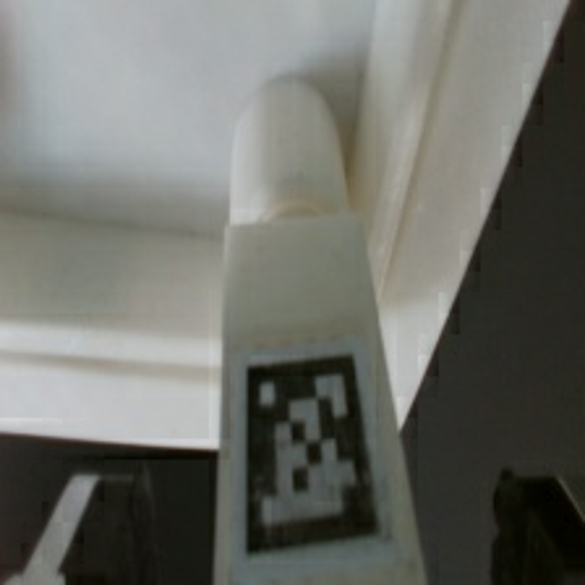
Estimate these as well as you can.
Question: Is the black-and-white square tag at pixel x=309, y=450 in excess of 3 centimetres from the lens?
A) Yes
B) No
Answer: A) Yes

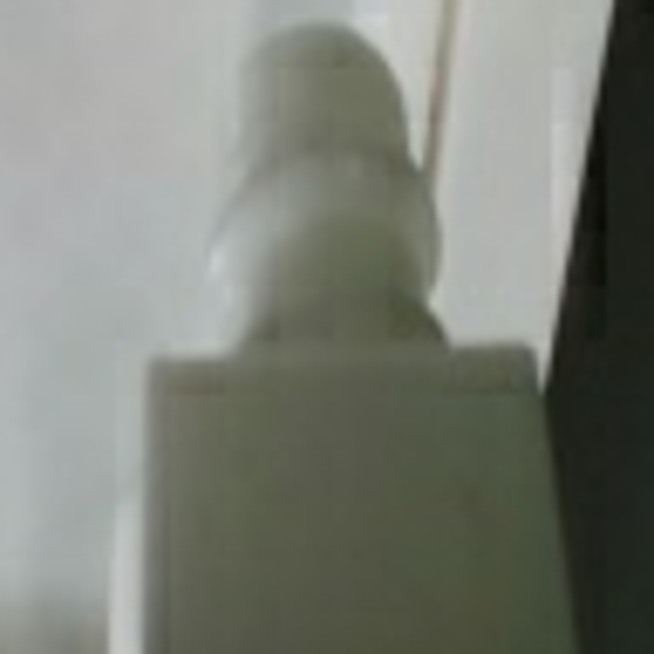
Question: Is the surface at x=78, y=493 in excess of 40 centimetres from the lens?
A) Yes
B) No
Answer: B) No

